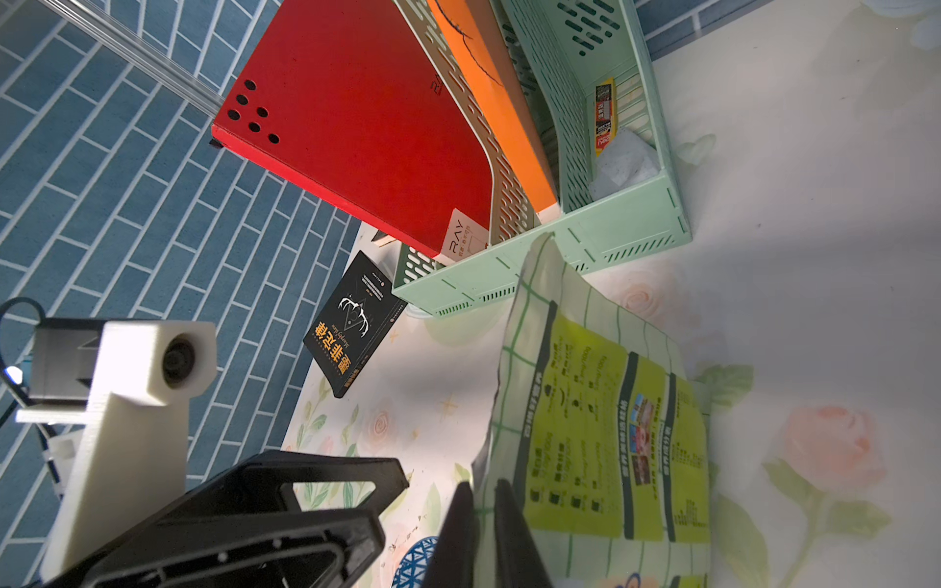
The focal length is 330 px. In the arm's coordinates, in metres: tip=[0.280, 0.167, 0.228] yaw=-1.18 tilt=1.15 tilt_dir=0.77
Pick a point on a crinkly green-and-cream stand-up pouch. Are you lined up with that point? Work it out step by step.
Crinkly green-and-cream stand-up pouch: pixel (599, 421)
Spot straight below the gripper: (670, 514)
Gap right in the image ≈ 0.018 m (as if seen from straight overhead; perspective puts the point's pixel left of the landing spot)
Gap up in the image ≈ 0.027 m
Image right, in the arm's axes = (cos(yaw), sin(yaw)) = (cos(-1.18), sin(-1.18)) = (0.381, -0.925)
Image up, in the arm's axes = (-sin(yaw), cos(yaw)) = (0.925, 0.381)
Move = gap right × image right + gap up × image up = 0.018 × (0.381, -0.925) + 0.027 × (0.925, 0.381) = (0.032, -0.006) m
Target = tip + move = (0.280, 0.167) + (0.032, -0.006) = (0.312, 0.161) m
Distance to move = √(0.032² + (-0.006)²) = 0.033 m
Lined up (within 0.02 m)? 0.033 ≥ 0.02, so no
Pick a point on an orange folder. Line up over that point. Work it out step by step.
Orange folder: pixel (482, 70)
Spot straight below the gripper: (670, 514)
Gap right in the image ≈ 0.005 m (as if seen from straight overhead; perspective puts the point's pixel left of the landing spot)
Gap up in the image ≈ 0.213 m
Image right, in the arm's axes = (cos(yaw), sin(yaw)) = (cos(-1.18), sin(-1.18)) = (0.381, -0.925)
Image up, in the arm's axes = (-sin(yaw), cos(yaw)) = (0.925, 0.381)
Move = gap right × image right + gap up × image up = 0.005 × (0.381, -0.925) + 0.213 × (0.925, 0.381) = (0.199, 0.077) m
Target = tip + move = (0.280, 0.167) + (0.199, 0.077) = (0.479, 0.244) m
Distance to move = √(0.199² + 0.077²) = 0.213 m
Lined up to begin with (within 0.02 m)? 0.213 ≥ 0.02, so no
